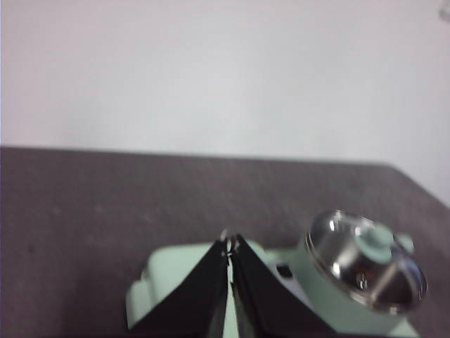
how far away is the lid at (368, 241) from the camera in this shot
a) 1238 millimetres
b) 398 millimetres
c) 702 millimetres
b) 398 millimetres
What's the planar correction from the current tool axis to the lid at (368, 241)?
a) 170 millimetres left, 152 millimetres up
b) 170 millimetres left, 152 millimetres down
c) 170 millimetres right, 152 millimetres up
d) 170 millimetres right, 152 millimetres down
d) 170 millimetres right, 152 millimetres down
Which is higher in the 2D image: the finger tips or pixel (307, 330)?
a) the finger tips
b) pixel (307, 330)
a) the finger tips
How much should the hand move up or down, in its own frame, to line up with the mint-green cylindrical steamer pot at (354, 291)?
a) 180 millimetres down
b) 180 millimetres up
a) 180 millimetres down
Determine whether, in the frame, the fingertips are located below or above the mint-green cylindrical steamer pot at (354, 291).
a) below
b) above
b) above
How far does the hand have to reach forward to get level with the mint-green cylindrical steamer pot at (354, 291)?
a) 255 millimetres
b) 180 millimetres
b) 180 millimetres
